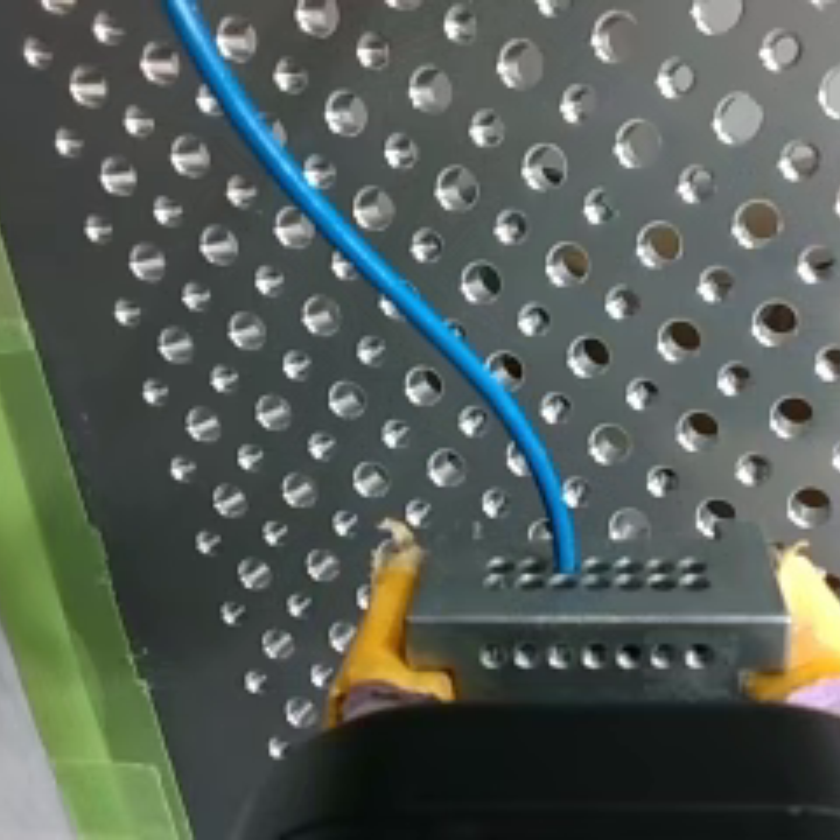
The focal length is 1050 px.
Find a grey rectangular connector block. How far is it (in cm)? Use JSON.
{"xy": [649, 628], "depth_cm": 11.1}
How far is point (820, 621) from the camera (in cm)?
11.9
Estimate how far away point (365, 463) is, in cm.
24.9
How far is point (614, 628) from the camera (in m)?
0.111
